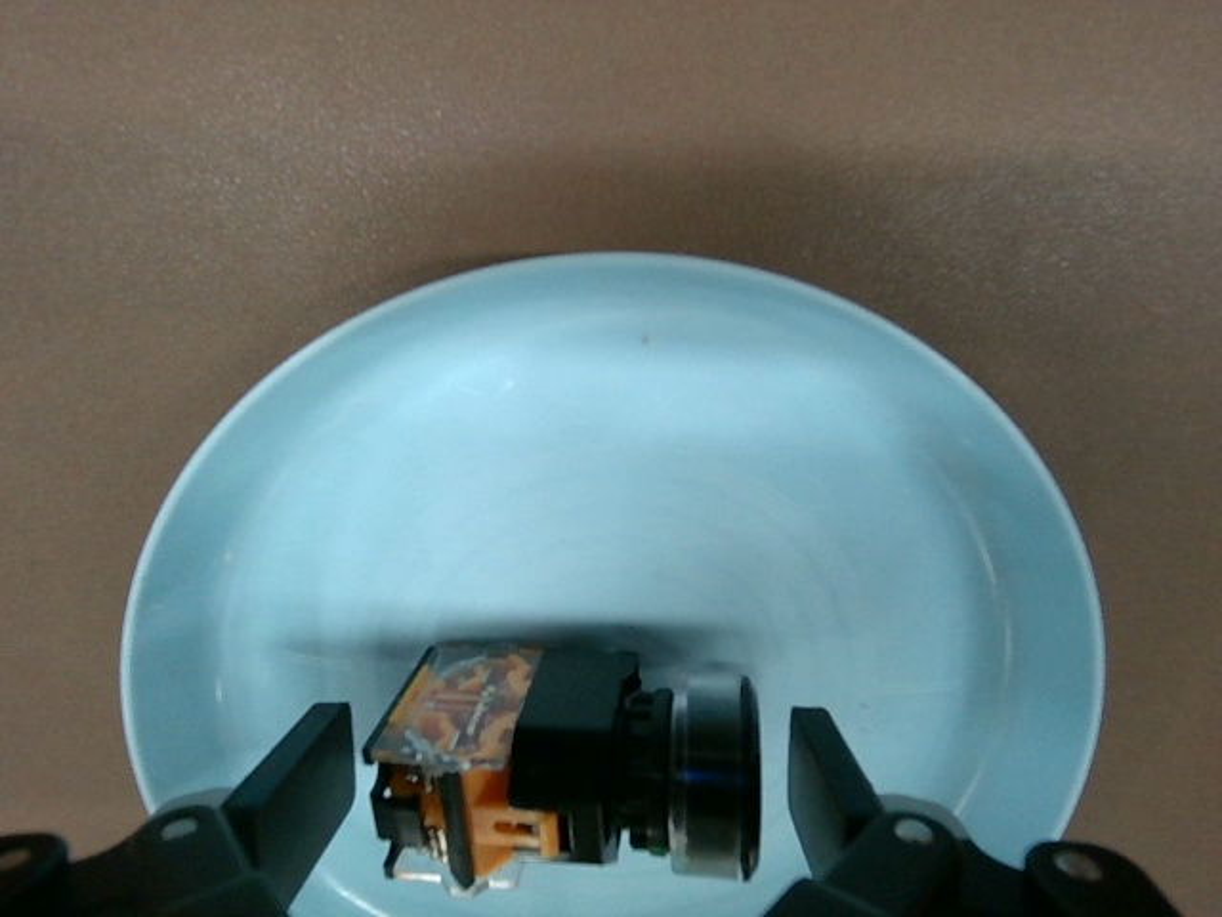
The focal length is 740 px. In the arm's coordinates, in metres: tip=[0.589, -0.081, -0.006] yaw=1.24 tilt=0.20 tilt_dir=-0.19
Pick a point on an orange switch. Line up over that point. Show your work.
Orange switch: at (554, 767)
Going straight down, the gripper lands at: (570, 743)
Offset right in the picture ≈ -0.001 m
Offset up in the picture ≈ 0.023 m, ignoring height (the point only appears below the landing spot because of the viewpoint)
Picture right, in the arm's axes = (cos(yaw), sin(yaw)) = (cos(1.24), sin(1.24)) = (0.325, 0.946)
Picture up, in the arm's axes = (-sin(yaw), cos(yaw)) = (-0.946, 0.325)
Move = offset right × picture right + offset up × picture up = -0.001 × (0.325, 0.946) + 0.023 × (-0.946, 0.325) = (-0.022, 0.007) m
Target = tip + move = (0.589, -0.081) + (-0.022, 0.007) = (0.567, -0.074) m
Length of the move = √((-0.022)² + 0.007²) = 0.023 m
Lined up before the move (within 0.02 m)? 0.023 ≥ 0.02, so no
